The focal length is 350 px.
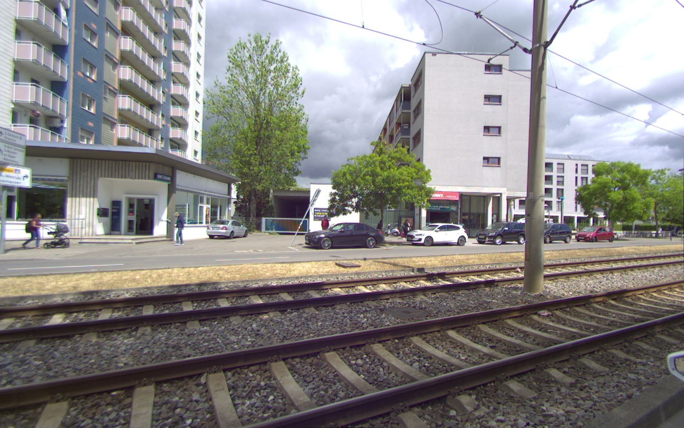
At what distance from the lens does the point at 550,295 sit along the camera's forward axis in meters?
7.46

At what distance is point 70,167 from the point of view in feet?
62.3

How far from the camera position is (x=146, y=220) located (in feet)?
82.6

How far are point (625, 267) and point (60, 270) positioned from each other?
1703 cm

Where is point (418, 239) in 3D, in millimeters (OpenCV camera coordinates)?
(4813, 1445, 23020)

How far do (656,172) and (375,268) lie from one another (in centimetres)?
4780

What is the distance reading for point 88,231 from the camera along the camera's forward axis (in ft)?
62.8

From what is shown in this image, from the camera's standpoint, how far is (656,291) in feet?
26.6

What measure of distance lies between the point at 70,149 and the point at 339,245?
50.0 ft

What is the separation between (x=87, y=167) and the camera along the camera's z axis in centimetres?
1919

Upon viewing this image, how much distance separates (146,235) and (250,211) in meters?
17.2

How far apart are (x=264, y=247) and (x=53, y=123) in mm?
22812

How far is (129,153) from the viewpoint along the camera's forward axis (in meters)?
19.3

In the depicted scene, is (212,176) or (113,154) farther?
(212,176)

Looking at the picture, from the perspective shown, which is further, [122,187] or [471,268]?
[122,187]

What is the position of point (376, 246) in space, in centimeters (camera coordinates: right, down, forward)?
(173, 156, 1887)

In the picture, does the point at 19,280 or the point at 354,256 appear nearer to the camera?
the point at 19,280

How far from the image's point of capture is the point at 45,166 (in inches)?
746

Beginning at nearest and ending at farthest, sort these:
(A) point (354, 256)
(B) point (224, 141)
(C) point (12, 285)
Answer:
(C) point (12, 285) < (A) point (354, 256) < (B) point (224, 141)

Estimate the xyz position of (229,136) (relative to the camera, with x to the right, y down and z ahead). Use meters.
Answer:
(-12.03, -8.01, 36.60)

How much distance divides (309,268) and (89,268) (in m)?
5.67

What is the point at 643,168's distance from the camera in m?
34.2

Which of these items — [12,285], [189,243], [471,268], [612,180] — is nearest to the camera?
[12,285]
